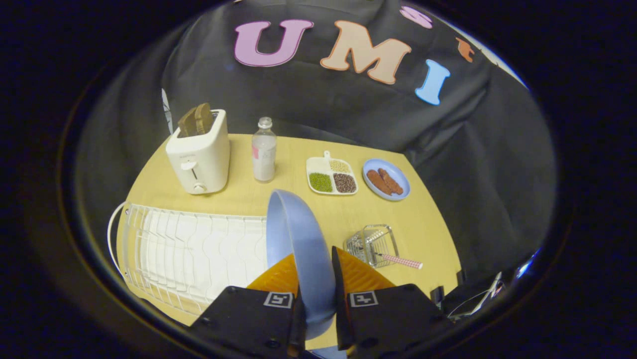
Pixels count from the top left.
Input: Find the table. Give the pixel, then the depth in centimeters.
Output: [433, 224], 49.3 cm
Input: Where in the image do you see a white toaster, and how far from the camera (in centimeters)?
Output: [199, 154], 26.7 cm
